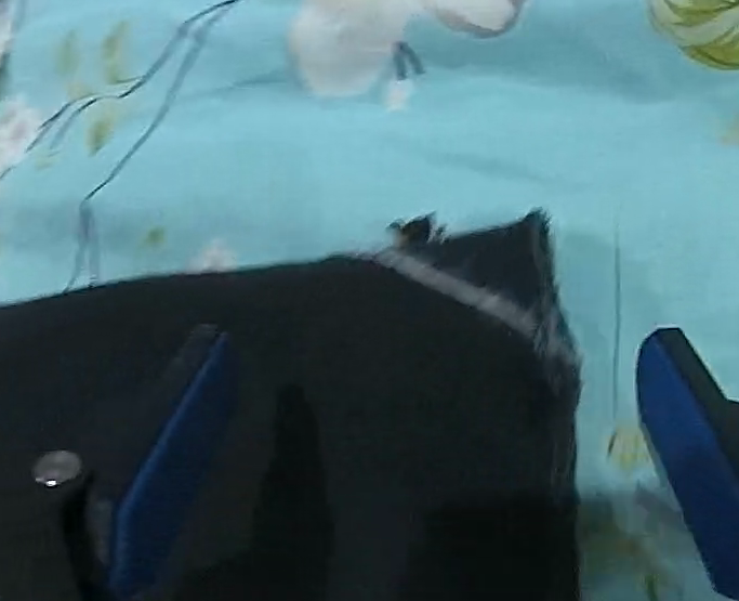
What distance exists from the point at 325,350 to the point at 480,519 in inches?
1.98

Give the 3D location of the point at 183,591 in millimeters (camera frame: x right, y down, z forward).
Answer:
(-48, 76, 155)

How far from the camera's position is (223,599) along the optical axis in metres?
0.150

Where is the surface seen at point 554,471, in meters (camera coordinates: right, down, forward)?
(0.036, 0.036, 0.129)

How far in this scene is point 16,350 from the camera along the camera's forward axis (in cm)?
19.4

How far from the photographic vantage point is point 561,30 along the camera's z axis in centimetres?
14.7

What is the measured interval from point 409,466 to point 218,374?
4.8 cm

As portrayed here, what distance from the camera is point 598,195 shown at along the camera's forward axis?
141 mm

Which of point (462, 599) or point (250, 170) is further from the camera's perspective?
point (250, 170)

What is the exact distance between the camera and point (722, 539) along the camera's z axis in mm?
77

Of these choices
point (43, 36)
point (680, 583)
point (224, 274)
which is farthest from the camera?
point (43, 36)

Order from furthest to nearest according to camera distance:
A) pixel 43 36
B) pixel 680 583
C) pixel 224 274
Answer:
pixel 43 36 → pixel 224 274 → pixel 680 583

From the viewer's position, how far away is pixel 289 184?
0.175m

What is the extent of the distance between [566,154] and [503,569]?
93mm

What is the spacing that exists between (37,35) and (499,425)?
0.244 meters

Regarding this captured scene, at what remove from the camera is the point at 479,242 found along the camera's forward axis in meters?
0.141

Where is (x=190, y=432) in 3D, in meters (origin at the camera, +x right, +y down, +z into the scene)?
(-0.027, 0.021, 0.099)

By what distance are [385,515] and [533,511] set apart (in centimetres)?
3.1

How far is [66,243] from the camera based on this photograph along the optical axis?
8.33 inches

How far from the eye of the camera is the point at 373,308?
147mm

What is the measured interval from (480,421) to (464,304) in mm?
25

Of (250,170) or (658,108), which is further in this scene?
(250,170)
